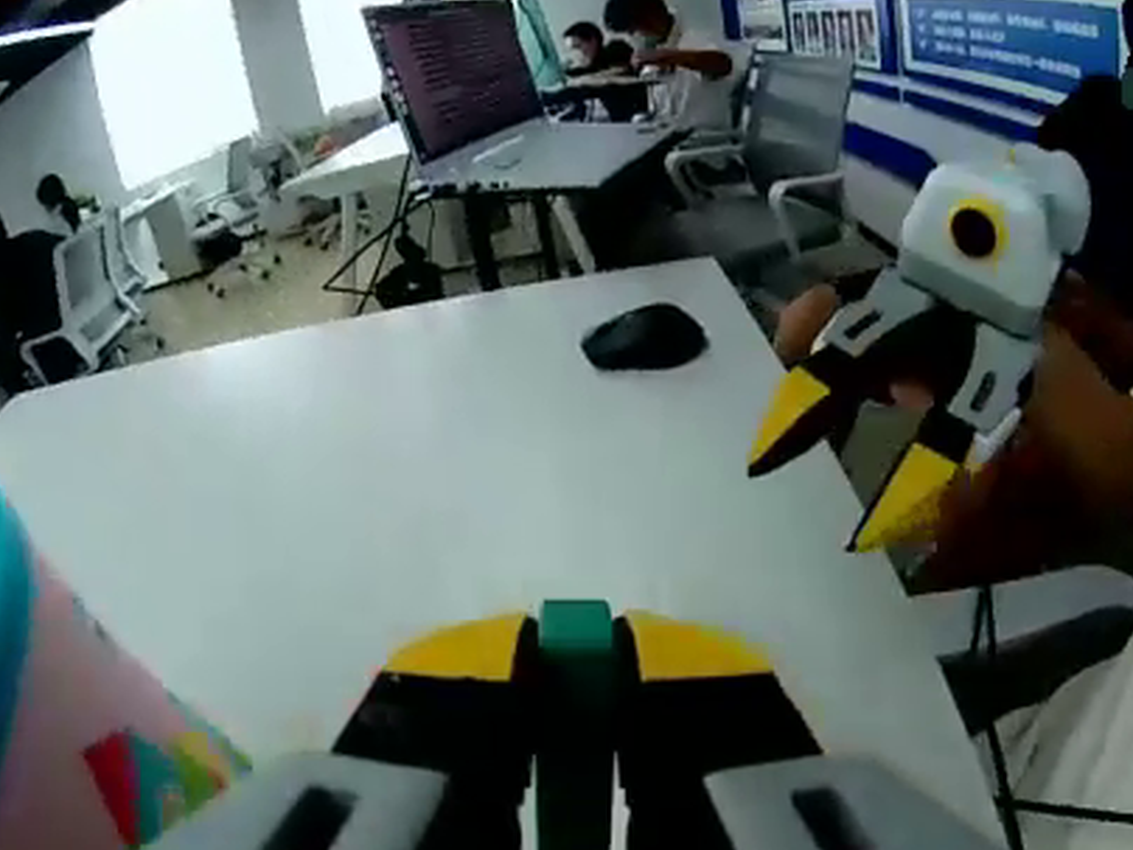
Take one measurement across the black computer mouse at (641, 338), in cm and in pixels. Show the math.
Actual span ≈ 10.3 cm
Edge pixels: (584, 338), (708, 338)
Apparent span = 708 − 584 = 124 px
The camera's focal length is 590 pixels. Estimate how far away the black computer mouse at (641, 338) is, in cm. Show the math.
Distance from the camera = focal length × actual span / apparent span = 590 × 10.3 / 124 = 49.0 cm
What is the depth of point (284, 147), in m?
3.829
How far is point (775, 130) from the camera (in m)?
1.721
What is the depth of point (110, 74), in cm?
363.7
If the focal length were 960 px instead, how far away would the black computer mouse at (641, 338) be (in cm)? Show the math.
Distance from the camera = focal length × actual span / apparent span = 960 × 10.3 / 124 = 79.7 cm
